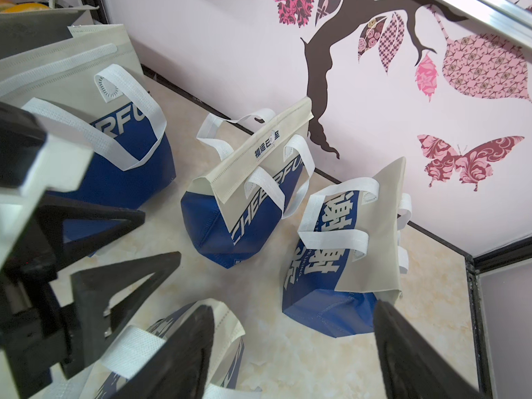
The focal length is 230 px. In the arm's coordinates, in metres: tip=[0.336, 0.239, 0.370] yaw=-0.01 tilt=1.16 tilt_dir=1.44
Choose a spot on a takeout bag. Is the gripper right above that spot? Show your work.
Takeout bag: at (350, 260)
Going straight down, the gripper lands at: (233, 365)
Gap right in the image ≈ 0.119 m
Gap up in the image ≈ 0.098 m
Image right, in the arm's axes = (cos(yaw), sin(yaw)) = (cos(-0.01), sin(-0.01)) = (1.000, -0.010)
Image up, in the arm's axes = (-sin(yaw), cos(yaw)) = (0.010, 1.000)
Move = gap right × image right + gap up × image up = 0.119 × (1.000, -0.010) + 0.098 × (0.010, 1.000) = (0.120, 0.097) m
New position = tip + move = (0.336, 0.239) + (0.120, 0.097) = (0.456, 0.336) m
Length of the move = √(0.120² + 0.097²) = 0.154 m
Lined up (within 0.02 m)? 0.154 ≥ 0.02, so no
